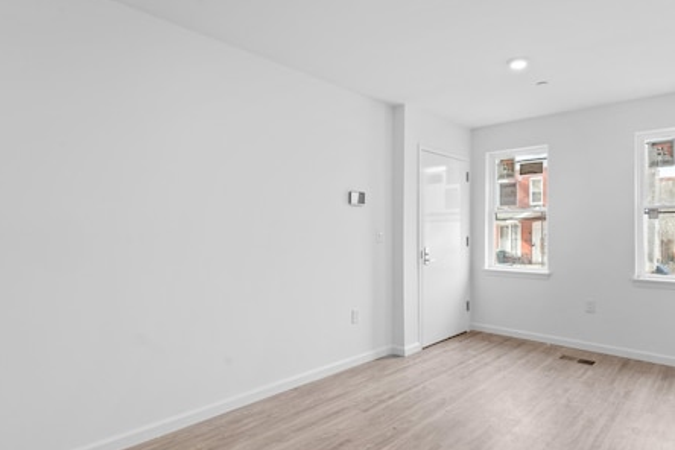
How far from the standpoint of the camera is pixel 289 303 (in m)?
3.50

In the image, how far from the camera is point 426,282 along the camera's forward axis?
4.57 m

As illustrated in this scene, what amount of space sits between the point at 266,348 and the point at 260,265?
636 millimetres

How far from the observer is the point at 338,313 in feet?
12.7

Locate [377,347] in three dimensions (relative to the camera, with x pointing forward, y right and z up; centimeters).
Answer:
(421, 41, -120)

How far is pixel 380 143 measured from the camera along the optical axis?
429cm

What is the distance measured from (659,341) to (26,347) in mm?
4744

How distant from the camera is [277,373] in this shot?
11.2ft

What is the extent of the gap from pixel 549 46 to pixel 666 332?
284 cm

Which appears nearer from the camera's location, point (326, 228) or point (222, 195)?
point (222, 195)

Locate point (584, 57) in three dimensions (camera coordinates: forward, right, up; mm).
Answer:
(3023, 1810, 1227)

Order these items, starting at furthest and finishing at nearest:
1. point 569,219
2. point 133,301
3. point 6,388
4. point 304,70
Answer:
1. point 569,219
2. point 304,70
3. point 133,301
4. point 6,388

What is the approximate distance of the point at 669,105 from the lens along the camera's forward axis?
368 centimetres

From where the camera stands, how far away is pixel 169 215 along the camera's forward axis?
2900mm

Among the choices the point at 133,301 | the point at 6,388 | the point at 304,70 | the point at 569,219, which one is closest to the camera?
the point at 6,388

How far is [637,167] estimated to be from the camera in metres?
3.90

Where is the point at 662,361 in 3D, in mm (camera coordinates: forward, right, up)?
(3661, 3030, -1273)

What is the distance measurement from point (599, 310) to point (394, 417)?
2610 mm

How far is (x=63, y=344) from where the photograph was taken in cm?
249

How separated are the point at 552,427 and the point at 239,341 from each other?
2197mm

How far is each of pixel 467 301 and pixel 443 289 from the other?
599mm

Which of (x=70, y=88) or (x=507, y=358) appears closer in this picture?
(x=70, y=88)
